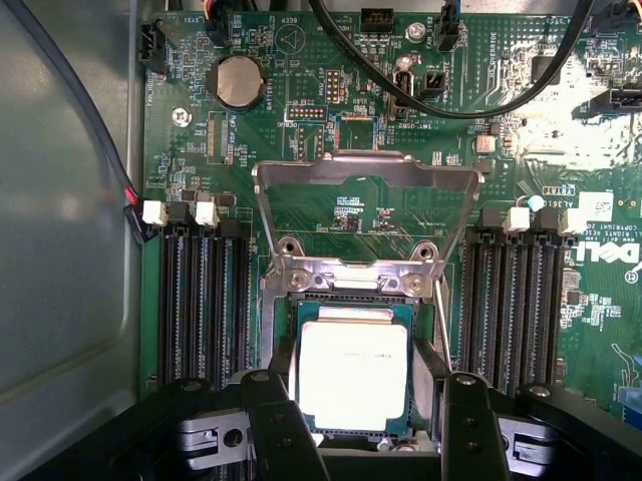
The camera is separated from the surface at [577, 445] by 0.086 metres.
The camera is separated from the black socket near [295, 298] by 0.161 metres.
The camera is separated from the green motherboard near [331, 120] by 0.162 metres.
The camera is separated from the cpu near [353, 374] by 0.157 metres.
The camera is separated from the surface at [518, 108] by 0.158 metres.
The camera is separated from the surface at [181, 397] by 0.099 metres.
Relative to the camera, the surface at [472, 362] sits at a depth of 0.160 metres.
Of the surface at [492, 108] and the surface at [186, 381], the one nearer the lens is the surface at [186, 381].
